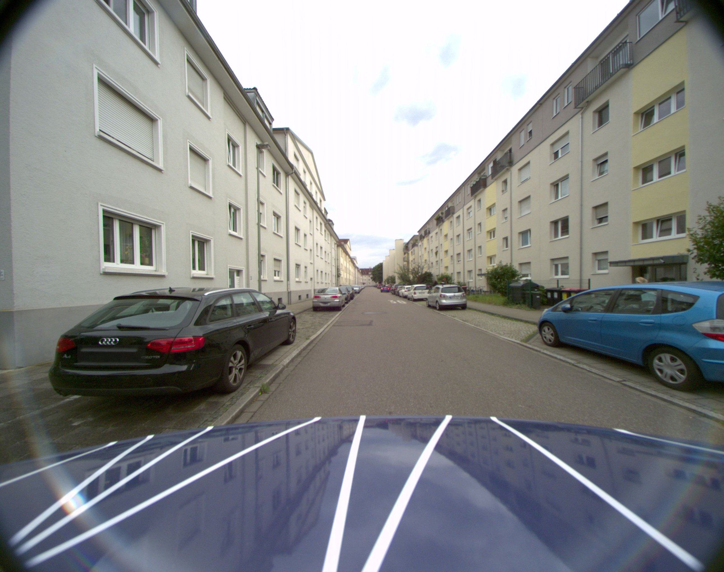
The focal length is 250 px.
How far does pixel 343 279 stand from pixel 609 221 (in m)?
50.0

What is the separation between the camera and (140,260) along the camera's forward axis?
723 centimetres

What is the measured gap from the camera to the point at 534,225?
20261 mm

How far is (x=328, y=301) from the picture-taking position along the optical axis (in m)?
14.5

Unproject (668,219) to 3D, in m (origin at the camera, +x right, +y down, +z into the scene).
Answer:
(15.22, -3.45, 12.69)

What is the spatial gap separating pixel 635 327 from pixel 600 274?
1419 centimetres

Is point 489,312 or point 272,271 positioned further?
point 272,271

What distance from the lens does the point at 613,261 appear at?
13784mm

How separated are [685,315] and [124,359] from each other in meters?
6.94

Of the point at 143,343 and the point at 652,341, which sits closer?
the point at 143,343

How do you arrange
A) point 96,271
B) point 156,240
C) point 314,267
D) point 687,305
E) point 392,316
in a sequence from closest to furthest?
1. point 687,305
2. point 96,271
3. point 156,240
4. point 392,316
5. point 314,267

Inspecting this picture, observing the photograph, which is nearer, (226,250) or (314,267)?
(226,250)

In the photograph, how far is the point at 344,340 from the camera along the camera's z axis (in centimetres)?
766

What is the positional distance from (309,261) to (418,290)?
11.0 meters

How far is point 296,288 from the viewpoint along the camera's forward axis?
20.5 m

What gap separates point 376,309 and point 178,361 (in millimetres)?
14541

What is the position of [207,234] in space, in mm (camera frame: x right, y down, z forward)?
(-5808, -2015, 9502)

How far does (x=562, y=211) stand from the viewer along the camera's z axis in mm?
17340

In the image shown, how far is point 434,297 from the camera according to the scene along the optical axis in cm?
1638

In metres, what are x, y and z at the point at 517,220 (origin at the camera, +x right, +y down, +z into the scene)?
(13.69, -6.05, 22.54)

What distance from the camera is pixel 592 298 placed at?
503 cm

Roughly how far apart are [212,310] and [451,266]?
4076 centimetres

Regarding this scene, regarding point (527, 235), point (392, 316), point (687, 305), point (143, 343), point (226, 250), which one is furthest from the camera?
point (527, 235)
